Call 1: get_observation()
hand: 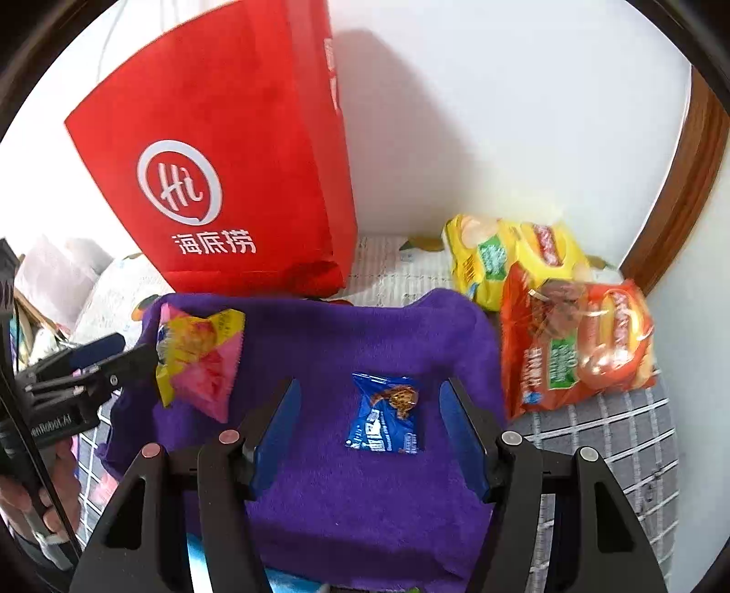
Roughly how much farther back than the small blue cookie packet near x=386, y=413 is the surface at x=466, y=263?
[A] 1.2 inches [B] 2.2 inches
[B]
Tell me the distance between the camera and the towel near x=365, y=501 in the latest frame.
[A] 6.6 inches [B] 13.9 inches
[A]
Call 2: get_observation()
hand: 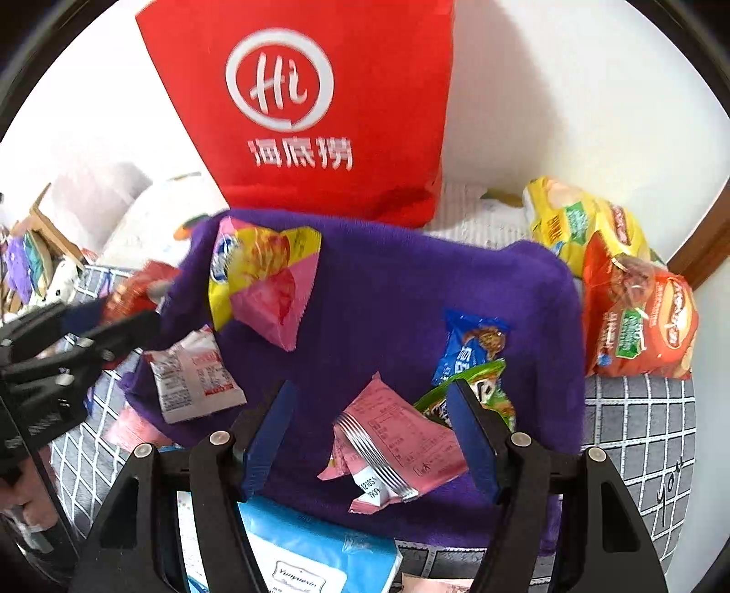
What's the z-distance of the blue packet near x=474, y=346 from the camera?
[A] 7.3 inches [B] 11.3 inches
[A]
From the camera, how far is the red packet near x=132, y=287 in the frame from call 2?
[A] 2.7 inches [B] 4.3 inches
[B]
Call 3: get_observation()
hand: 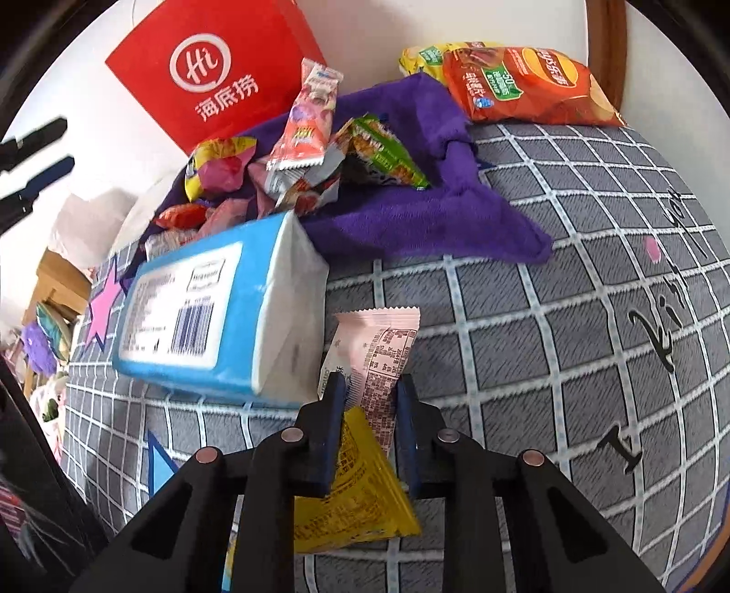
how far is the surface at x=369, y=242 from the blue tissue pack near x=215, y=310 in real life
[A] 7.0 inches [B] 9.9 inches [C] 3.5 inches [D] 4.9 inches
[C]
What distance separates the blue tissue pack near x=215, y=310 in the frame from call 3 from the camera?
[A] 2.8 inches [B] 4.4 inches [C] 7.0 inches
[B]
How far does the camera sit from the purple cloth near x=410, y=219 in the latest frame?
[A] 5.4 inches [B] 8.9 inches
[A]
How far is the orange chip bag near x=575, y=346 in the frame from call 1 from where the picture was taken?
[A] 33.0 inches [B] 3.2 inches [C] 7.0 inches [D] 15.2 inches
[C]
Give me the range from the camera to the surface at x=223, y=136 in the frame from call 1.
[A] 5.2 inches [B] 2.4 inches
[A]
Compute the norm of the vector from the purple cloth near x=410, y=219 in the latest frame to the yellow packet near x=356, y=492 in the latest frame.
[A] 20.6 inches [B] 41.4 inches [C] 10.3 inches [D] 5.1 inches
[D]
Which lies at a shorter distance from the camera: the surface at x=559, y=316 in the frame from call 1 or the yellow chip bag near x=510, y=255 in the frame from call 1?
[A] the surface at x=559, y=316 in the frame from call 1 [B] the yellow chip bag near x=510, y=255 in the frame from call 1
[A]
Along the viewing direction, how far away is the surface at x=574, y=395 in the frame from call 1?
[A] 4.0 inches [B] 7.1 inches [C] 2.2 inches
[B]
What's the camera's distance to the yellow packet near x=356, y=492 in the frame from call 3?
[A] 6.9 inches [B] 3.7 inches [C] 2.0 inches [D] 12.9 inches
[B]
